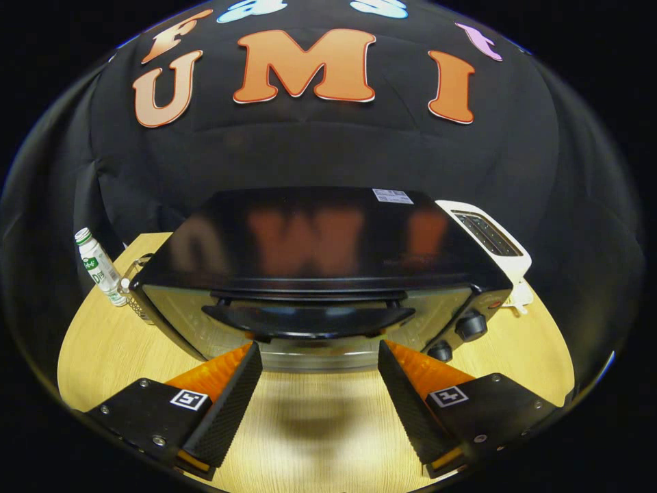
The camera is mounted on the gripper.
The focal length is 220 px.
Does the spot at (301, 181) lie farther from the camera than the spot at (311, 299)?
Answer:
Yep.
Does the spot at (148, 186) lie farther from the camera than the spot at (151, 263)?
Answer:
Yep.
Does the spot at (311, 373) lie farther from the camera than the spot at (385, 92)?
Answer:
Nope.
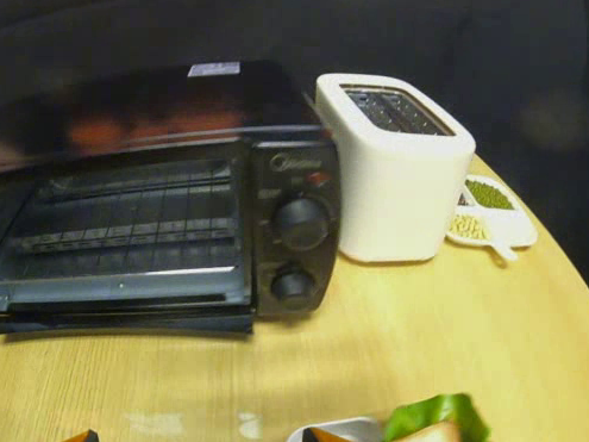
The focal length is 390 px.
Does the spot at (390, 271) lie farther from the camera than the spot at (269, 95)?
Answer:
Yep.
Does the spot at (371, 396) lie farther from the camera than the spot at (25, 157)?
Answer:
Yep.
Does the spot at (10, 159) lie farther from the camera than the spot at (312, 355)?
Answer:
Nope.
